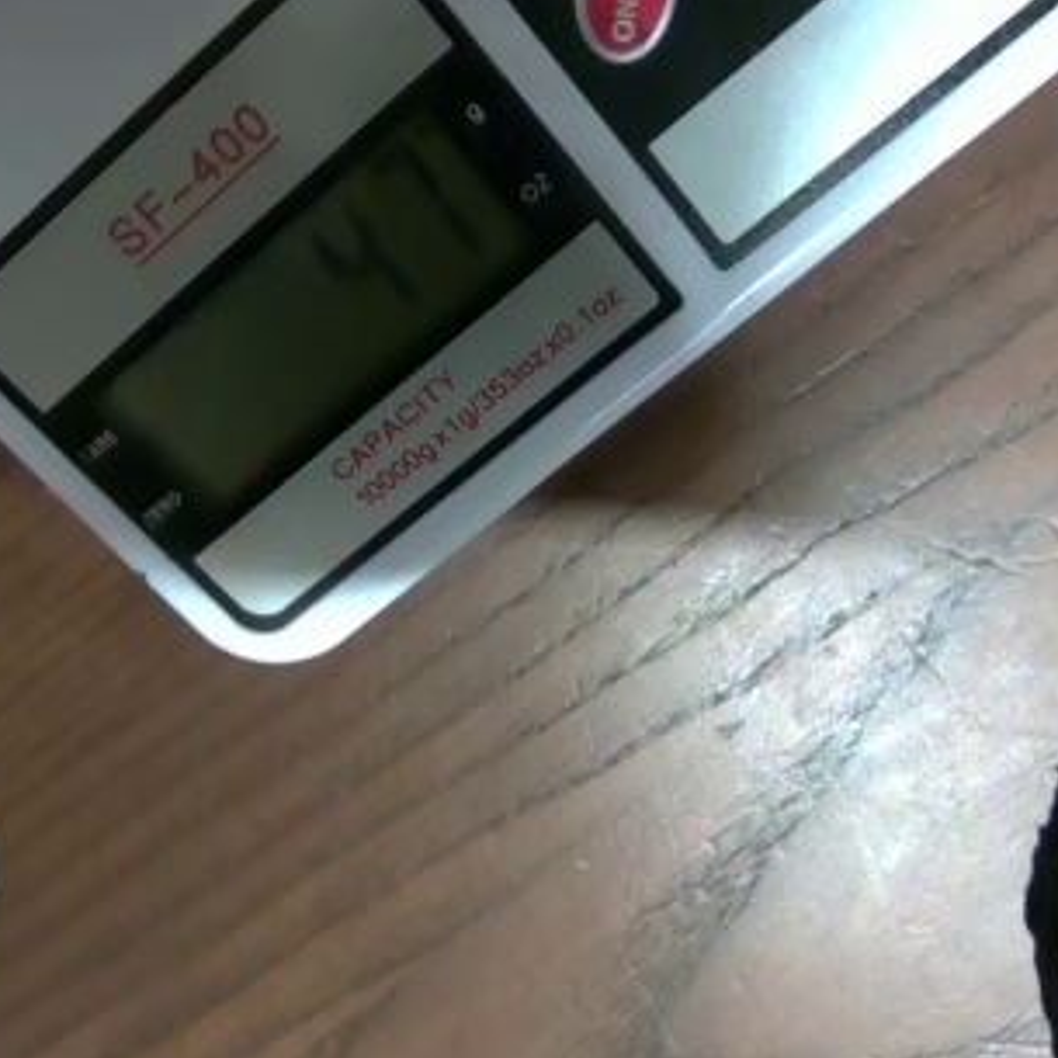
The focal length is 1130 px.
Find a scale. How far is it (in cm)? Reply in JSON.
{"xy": [310, 150], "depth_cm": 12.5}
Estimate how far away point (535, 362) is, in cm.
13.3
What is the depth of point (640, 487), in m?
0.152
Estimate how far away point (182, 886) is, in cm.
16.8
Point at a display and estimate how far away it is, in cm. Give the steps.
Location: (393, 254)
Edge pixels: (153, 456), (481, 179)
Span in pixels = √((481 - 153)² + (456 - 179)²) = 429 px
True span ≈ 5.1 cm
Distance = focal length · true span / span in pixels = 1130 · 5.1 / 429 = 13.4 cm
